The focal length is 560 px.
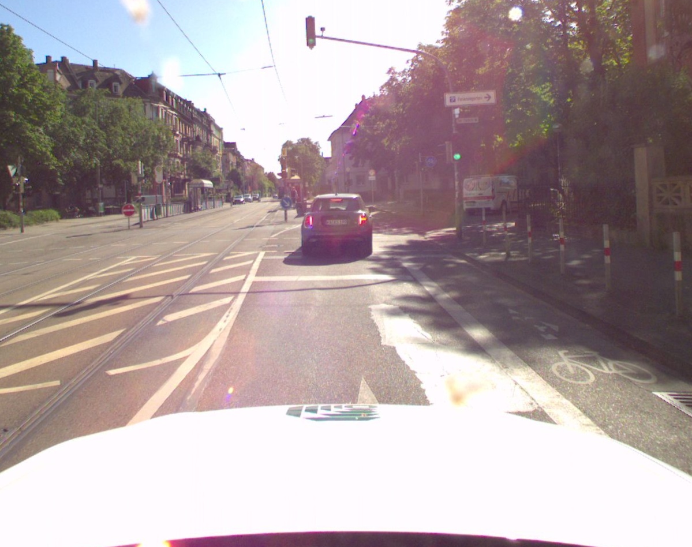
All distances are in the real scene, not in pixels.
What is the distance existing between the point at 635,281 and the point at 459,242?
286 inches

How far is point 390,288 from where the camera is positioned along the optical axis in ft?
28.9

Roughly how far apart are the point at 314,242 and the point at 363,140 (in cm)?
6422

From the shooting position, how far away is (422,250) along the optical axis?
14.2 m

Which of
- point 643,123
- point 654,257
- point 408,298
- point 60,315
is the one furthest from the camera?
point 643,123

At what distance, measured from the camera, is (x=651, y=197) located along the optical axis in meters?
11.3

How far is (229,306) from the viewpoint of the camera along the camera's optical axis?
299 inches

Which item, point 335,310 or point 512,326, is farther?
point 335,310

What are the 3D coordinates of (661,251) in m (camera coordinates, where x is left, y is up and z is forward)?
(-5.81, 0.46, 10.68)

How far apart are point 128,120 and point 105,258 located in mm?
48889

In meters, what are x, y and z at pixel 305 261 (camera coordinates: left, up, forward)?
(0.91, 0.29, 12.11)

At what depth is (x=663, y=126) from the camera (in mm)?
11283

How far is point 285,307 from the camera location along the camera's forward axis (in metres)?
7.46

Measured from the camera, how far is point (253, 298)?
8124 mm

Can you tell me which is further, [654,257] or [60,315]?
[654,257]

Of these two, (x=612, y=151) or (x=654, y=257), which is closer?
(x=654, y=257)

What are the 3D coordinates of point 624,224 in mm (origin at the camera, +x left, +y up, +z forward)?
(-6049, 1119, 12488)

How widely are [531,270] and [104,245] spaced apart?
45.9ft

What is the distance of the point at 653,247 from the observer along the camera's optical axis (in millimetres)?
11255

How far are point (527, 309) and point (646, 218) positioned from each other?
577cm

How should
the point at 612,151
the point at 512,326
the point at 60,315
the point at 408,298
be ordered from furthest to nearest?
the point at 612,151, the point at 408,298, the point at 60,315, the point at 512,326

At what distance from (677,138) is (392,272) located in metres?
6.53

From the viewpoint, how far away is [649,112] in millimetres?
10952
